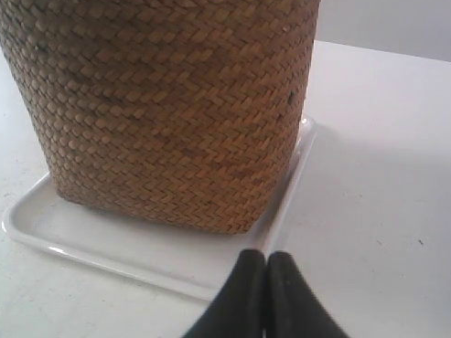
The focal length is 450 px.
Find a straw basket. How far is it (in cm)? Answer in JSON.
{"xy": [160, 75], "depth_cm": 25.1}
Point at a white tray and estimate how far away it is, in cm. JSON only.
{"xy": [190, 262], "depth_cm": 33.7}
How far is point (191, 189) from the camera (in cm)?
31.1
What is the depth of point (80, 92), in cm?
26.7
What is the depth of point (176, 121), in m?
0.273
